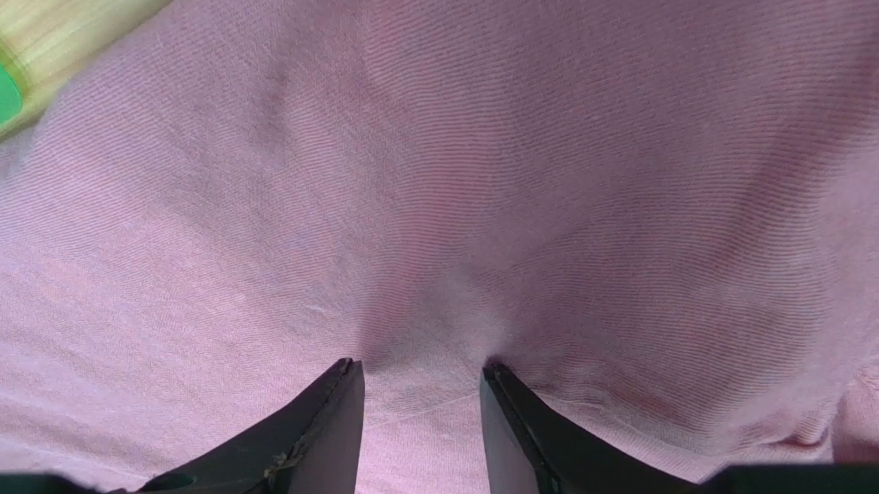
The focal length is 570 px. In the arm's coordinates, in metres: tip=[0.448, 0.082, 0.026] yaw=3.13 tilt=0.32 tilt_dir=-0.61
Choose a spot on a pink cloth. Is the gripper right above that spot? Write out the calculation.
Pink cloth: at (596, 184)
Spot straight below the gripper: (420, 364)
Gap right in the image ≈ 0.034 m
Gap up in the image ≈ 0.055 m
Image right, in the arm's axes = (cos(yaw), sin(yaw)) = (cos(3.13), sin(3.13)) = (-1.000, 0.012)
Image up, in the arm's axes = (-sin(yaw), cos(yaw)) = (-0.012, -1.000)
Move = gap right × image right + gap up × image up = 0.034 × (-1.000, 0.012) + 0.055 × (-0.012, -1.000) = (-0.035, -0.055) m
Target = tip + move = (0.448, 0.082) + (-0.035, -0.055) = (0.413, 0.027) m
Distance to move = √((-0.035)² + (-0.055)²) = 0.065 m
Lined up (within 0.02 m)? 0.065 ≥ 0.02, so no
